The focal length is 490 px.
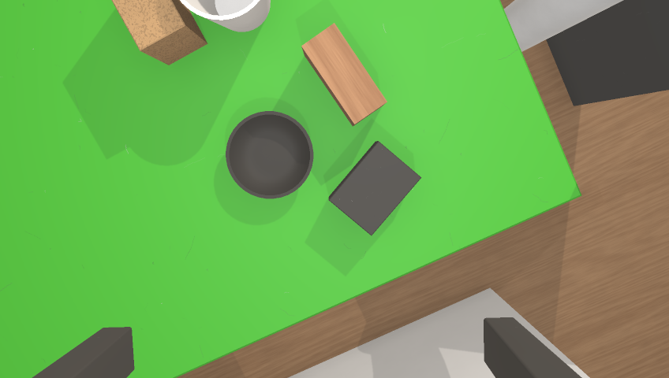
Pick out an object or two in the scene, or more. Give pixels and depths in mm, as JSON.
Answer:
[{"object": "block", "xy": [374, 187], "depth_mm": 412}, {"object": "bowl", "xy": [269, 154], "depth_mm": 437}, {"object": "box", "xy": [161, 27], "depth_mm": 366}]

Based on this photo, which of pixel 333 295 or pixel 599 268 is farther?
pixel 599 268

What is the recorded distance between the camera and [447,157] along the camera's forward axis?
0.441 m

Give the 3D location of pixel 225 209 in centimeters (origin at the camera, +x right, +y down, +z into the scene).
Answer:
(-10.0, 1.9, 44.5)

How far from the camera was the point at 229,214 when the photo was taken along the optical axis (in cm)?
44.6

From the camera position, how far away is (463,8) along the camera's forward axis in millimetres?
430

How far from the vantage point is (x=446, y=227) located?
0.447 metres

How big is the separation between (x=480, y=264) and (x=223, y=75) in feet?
2.932

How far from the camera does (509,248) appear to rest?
1.152m

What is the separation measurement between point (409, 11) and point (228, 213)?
24.3 centimetres

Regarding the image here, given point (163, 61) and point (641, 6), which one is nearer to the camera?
point (163, 61)

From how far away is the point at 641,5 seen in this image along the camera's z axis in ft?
2.557

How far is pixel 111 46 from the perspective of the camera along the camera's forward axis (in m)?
0.433

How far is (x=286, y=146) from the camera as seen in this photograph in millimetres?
436

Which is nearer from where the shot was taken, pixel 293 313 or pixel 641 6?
pixel 293 313

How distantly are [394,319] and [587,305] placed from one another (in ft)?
1.521

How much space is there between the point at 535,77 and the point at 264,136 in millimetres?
886

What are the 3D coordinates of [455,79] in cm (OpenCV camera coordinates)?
(10.8, -9.9, 43.5)
